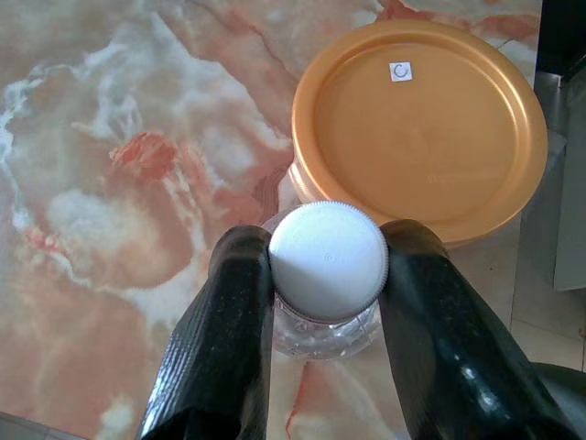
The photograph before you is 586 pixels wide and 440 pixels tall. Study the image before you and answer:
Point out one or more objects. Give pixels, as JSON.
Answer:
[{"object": "water bottle", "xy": [327, 260]}]

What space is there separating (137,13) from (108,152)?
0.115 m

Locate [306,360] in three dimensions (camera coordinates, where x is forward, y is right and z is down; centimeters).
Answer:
(20.4, 0.5, 7.9)

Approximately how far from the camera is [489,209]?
17.3cm

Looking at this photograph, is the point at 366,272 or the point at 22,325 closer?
the point at 366,272

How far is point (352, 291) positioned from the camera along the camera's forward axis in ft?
0.264

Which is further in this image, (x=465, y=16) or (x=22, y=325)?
(x=465, y=16)

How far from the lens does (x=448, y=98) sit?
7.77 inches

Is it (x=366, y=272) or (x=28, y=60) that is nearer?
(x=366, y=272)

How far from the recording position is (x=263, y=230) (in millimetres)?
96

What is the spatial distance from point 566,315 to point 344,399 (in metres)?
0.934

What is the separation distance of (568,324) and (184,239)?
3.263 ft

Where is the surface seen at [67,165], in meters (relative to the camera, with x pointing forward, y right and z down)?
(0.239, -0.150, -0.034)

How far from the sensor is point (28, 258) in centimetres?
22.2

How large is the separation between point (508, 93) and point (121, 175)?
230 millimetres

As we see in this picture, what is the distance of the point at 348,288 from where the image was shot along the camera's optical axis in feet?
0.264

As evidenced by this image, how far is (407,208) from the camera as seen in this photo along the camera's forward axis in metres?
0.178

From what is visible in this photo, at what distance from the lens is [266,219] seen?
229 mm
